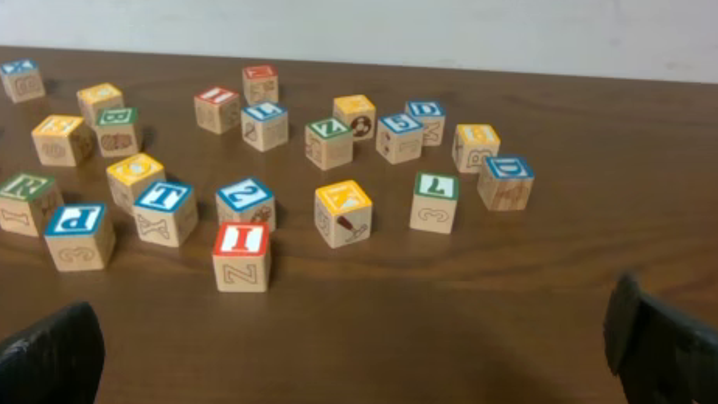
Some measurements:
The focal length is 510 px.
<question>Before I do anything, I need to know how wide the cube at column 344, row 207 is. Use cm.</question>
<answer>4.0</answer>
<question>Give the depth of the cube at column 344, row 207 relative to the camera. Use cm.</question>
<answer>32.8</answer>
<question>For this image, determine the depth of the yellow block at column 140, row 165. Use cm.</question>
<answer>35.7</answer>
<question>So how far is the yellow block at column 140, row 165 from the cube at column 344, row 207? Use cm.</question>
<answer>15.0</answer>
